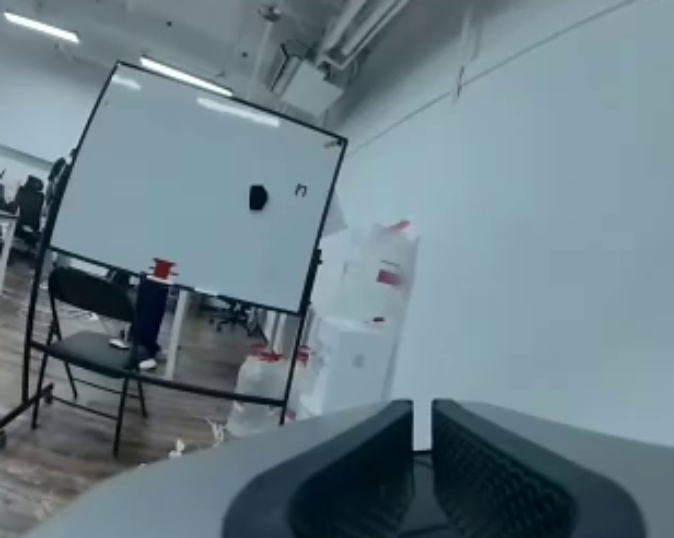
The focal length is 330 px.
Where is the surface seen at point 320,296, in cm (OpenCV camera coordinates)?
(-9.4, 15.3, 189.5)

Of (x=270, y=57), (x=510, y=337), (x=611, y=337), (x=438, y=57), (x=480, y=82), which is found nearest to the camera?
(x=611, y=337)

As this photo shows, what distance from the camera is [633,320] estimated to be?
0.575 m

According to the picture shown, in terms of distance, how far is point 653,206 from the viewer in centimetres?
56.2

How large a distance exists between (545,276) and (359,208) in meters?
1.638

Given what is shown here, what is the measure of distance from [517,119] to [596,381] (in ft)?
3.263

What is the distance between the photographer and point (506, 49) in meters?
1.208

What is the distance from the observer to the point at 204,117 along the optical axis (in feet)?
4.816

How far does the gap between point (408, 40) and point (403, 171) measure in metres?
1.491

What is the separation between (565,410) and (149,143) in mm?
1866

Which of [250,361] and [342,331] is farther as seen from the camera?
[250,361]

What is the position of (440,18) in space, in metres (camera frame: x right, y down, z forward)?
(0.669, -1.839, 1.943)

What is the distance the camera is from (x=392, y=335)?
4.962 ft

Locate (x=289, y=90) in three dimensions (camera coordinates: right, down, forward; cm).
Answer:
(-59.6, -196.9, 347.9)

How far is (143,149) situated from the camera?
55.96 inches

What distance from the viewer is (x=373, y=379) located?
1.495 m

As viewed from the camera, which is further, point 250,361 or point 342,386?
point 250,361

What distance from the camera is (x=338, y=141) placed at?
63.40 inches

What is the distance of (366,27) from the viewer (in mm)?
2012

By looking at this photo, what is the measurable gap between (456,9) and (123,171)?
87.39 inches

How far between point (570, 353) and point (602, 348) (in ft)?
0.315

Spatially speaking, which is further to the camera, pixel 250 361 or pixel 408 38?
pixel 408 38

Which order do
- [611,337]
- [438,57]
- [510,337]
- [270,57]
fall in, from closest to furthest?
[611,337], [510,337], [438,57], [270,57]
